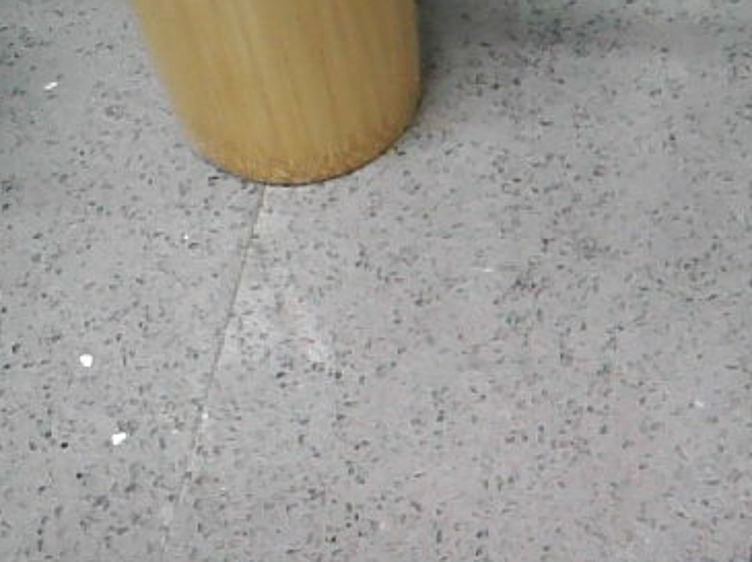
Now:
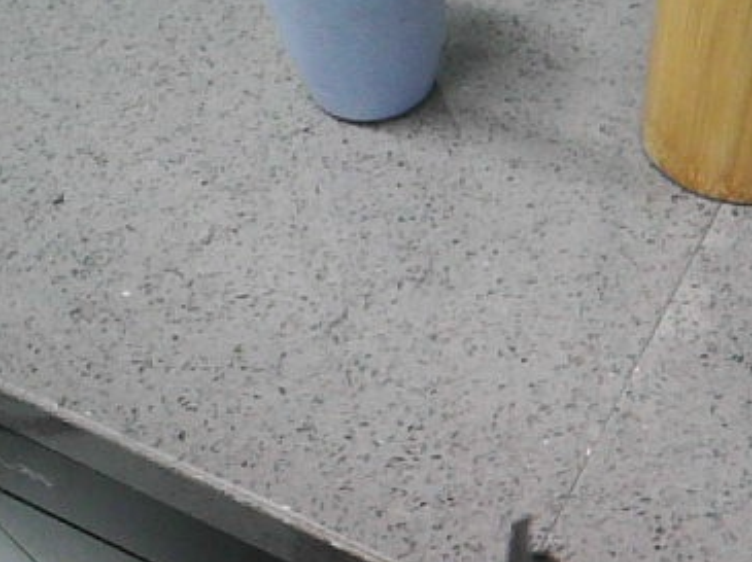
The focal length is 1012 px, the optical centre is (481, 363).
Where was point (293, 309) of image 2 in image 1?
out of view
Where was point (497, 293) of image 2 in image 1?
[15, 365]
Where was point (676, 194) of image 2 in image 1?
[214, 176]
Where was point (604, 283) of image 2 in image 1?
[146, 314]
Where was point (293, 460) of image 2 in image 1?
out of view
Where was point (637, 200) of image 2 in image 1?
[168, 195]
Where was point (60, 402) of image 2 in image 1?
out of view
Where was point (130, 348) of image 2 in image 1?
out of view
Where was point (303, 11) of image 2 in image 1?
out of view
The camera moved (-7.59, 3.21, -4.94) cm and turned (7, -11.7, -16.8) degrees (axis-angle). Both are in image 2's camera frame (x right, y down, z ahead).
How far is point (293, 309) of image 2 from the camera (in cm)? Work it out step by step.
Same point in image 1: out of view, so can't triangulate
Depth ≈ 35.5 cm
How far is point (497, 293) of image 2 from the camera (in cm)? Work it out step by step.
Same point in image 1: (15, 365)
Lens distortion: small
Without the rotation = (15, 365) rotated by (-7, 11.7, 16.8) degrees = (245, 386)
Parallax in x = 245 − 497 = -252 px
Pixels from centre = 245 − 481 = -236 px
Depth = (focal length × move right − pixels from centre × move ahead) ÷ parallax = (1012 × (-7.59) − (-236) × (-4.94)) ÷ (-252) = (-7681.08 − 1165.84) ÷ (-252) = -8846.92 ÷ (-252) = 35.1 cm
